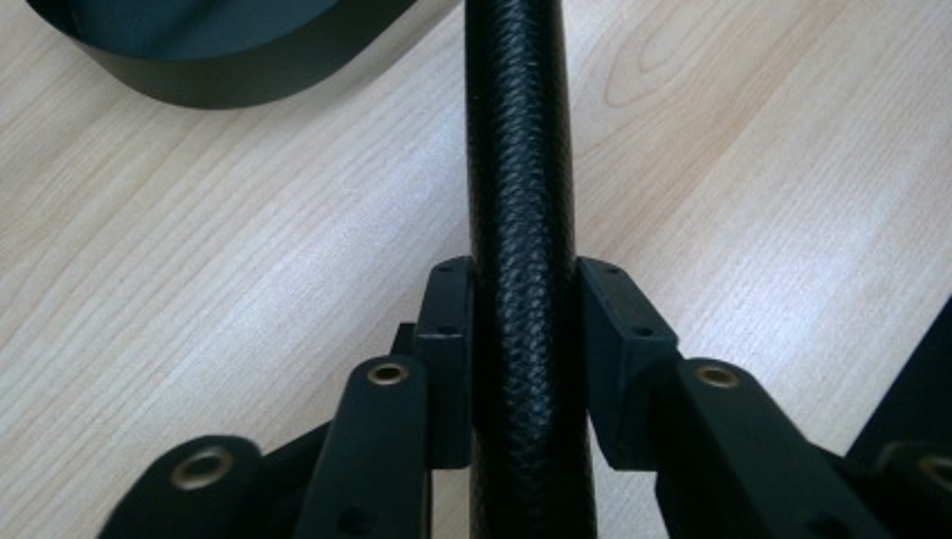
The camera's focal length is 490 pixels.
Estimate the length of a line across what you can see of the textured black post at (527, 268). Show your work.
Real size ~ 2.0 cm
Endpoints: (478, 270), (574, 268)
Apparent size = sqrt((574 - 478)**2 + (270 - 268)**2) = 96 px
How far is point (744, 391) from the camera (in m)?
0.068
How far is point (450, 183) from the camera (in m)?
0.189
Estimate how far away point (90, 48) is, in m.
0.173
